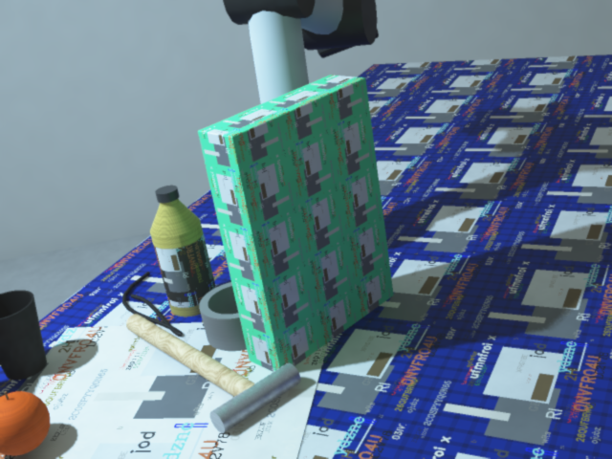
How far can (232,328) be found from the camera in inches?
39.59

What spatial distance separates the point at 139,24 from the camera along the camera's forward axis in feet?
11.03

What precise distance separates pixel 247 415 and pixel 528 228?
1.799 ft

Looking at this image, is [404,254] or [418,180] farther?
[418,180]

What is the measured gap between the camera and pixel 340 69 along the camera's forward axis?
11.560 ft

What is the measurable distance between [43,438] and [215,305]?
278mm

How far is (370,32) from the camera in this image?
4.002ft

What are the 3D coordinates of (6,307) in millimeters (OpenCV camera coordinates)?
(-394, 103, 1060)

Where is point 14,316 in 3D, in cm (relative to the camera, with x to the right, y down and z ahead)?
(-36.0, 10.8, 99.7)

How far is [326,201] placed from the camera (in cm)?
95.1

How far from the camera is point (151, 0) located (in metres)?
3.33

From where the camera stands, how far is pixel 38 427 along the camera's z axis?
879 mm

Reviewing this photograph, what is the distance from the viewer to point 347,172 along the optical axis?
0.97m

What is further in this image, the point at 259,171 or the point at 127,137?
the point at 127,137

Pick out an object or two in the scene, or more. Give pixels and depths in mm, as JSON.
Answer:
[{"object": "hammer", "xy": [219, 375], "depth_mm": 936}]

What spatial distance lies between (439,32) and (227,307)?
2688mm

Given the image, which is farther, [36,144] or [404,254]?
[36,144]

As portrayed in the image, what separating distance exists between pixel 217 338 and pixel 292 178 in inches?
9.80
